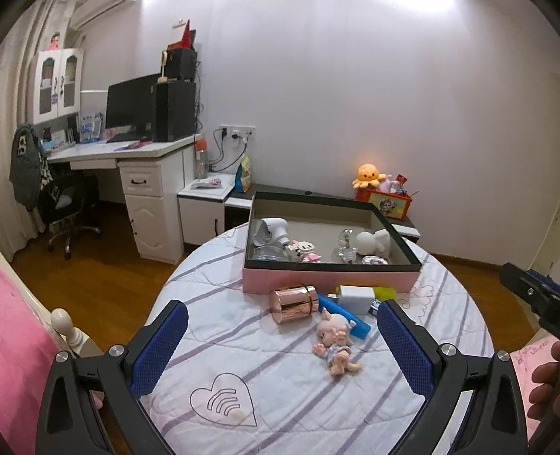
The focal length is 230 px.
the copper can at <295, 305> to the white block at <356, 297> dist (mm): 86
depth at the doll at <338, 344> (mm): 225
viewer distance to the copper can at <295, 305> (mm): 262
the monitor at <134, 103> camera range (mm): 1166
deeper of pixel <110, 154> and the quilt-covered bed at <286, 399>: pixel <110, 154>
